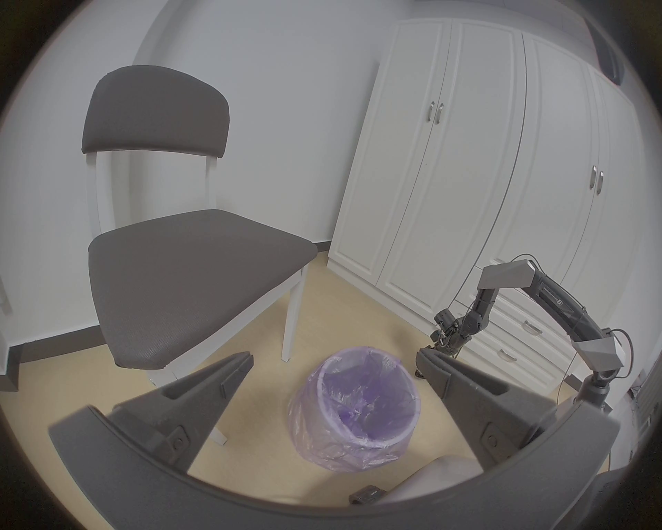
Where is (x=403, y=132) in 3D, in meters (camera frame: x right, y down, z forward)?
(0.363, -0.665, 0.722)

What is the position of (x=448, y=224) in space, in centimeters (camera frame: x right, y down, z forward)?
(52.6, -18.5, 69.9)

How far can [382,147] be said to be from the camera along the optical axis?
31.99 inches

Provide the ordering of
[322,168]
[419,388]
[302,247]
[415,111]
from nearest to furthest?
[302,247] → [419,388] → [415,111] → [322,168]

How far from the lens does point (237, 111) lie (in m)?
0.57

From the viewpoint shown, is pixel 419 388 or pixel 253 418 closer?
pixel 253 418

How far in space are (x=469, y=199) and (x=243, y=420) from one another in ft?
3.64

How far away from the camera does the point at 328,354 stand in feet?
2.09

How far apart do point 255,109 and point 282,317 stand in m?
0.97

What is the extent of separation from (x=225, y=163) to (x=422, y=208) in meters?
0.94

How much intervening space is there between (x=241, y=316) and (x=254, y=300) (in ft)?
0.17

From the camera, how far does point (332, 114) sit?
895mm

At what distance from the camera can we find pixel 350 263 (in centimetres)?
111.3

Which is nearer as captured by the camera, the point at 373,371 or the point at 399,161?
the point at 373,371

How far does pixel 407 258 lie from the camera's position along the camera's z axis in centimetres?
86.2

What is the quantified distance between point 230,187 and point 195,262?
2.299 feet

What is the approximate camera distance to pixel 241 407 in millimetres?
383

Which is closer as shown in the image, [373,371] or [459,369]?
[459,369]

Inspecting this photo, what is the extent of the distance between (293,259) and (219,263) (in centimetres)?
12.3

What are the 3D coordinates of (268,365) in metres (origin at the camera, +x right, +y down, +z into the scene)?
(-0.208, 0.335, 0.534)

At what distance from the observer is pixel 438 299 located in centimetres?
78.6

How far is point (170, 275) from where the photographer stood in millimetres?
179

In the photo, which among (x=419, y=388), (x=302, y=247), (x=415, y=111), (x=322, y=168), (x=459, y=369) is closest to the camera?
(x=459, y=369)
